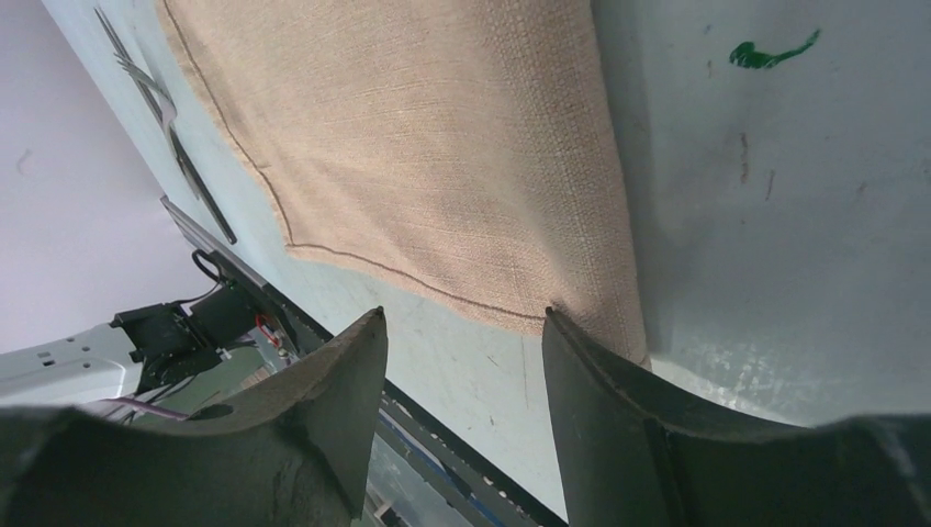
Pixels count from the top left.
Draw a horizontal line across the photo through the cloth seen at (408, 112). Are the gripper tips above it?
no

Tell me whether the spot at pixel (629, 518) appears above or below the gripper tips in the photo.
below

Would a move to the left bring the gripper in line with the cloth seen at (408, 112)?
yes

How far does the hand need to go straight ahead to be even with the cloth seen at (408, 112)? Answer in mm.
47

